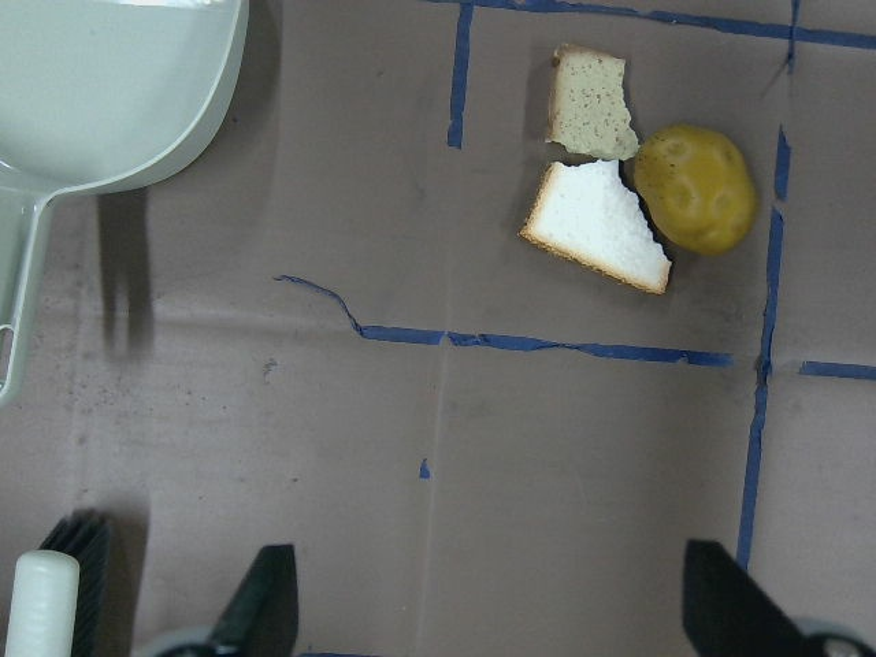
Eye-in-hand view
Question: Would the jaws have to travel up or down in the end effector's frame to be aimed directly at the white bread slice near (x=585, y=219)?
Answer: up

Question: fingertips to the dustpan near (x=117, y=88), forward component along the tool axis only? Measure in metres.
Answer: 0.30 m

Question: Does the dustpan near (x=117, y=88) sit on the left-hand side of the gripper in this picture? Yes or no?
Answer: yes

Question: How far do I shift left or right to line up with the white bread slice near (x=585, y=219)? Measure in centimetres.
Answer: 9 cm to the right

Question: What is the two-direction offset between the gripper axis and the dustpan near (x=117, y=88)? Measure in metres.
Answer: 0.24 m to the left, 0.19 m up

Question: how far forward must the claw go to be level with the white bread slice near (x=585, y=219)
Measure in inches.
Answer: 12 in

